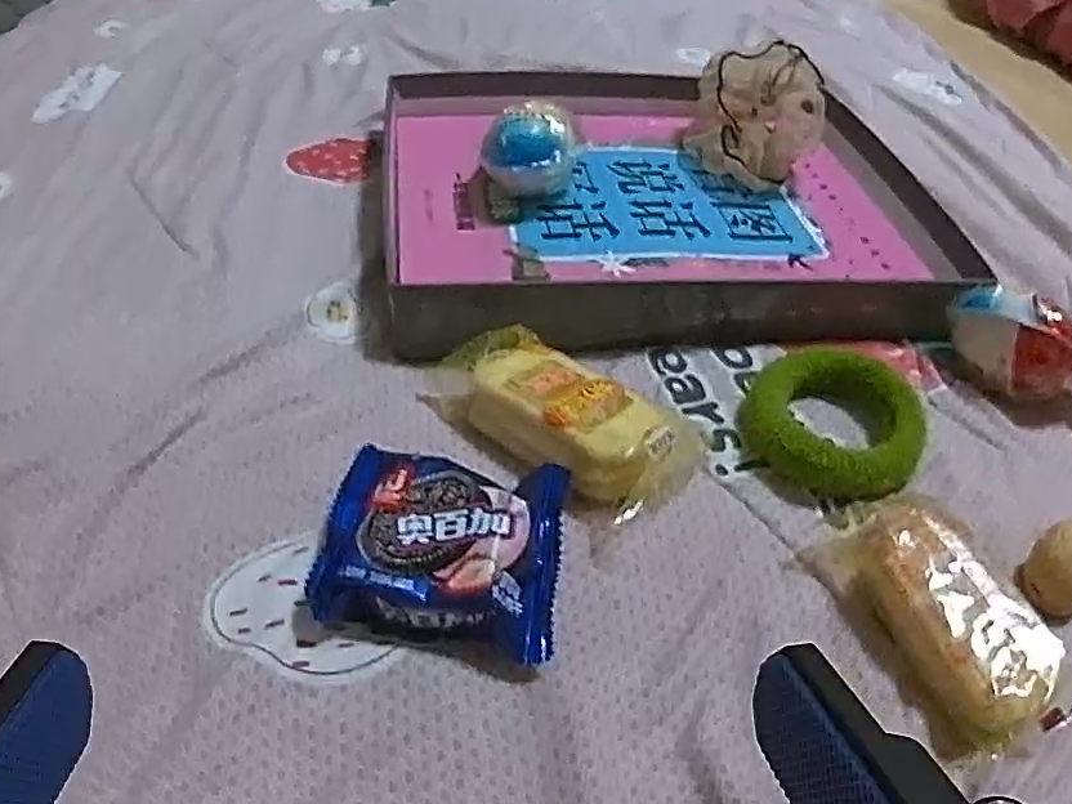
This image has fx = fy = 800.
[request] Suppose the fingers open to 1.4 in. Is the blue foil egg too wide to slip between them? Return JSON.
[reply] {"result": true}
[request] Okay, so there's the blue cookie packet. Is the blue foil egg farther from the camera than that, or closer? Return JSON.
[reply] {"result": "farther"}
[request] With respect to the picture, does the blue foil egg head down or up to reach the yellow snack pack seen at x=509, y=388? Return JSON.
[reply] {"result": "down"}
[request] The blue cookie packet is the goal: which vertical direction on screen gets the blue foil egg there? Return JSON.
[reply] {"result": "down"}
